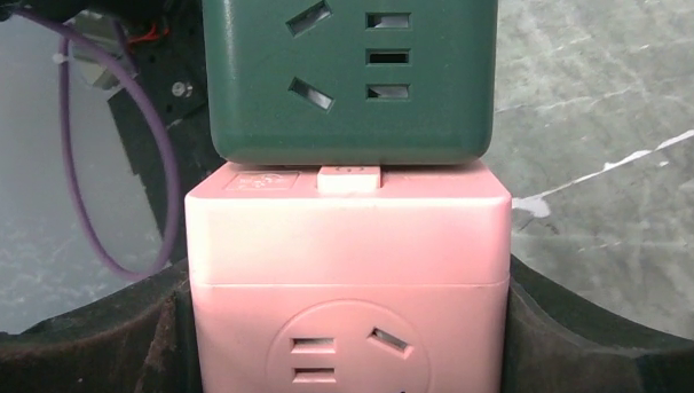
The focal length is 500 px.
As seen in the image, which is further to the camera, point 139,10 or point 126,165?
point 126,165

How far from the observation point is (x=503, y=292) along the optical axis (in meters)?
0.090

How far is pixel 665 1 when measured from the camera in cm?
22.8

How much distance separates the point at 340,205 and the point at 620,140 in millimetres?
211

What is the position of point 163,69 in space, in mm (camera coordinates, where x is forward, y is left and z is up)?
(362, 132, 92)

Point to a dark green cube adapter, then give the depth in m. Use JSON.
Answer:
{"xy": [349, 37], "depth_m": 0.088}

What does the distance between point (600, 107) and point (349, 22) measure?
0.672 feet

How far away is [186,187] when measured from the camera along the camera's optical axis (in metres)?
0.367

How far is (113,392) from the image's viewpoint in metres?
0.070

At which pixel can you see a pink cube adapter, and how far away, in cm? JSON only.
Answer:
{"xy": [349, 244], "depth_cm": 8.7}

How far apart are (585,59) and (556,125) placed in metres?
0.037

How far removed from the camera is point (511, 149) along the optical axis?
0.874 feet

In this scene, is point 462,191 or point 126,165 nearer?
point 462,191

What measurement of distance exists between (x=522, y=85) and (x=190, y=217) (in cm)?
22.1

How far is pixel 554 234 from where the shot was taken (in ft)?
0.850

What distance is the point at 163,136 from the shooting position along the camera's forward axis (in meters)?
0.348

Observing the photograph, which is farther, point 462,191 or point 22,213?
point 22,213

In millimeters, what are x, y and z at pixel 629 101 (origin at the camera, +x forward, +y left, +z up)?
(239, -143, 48)

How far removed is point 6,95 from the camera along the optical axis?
457 mm
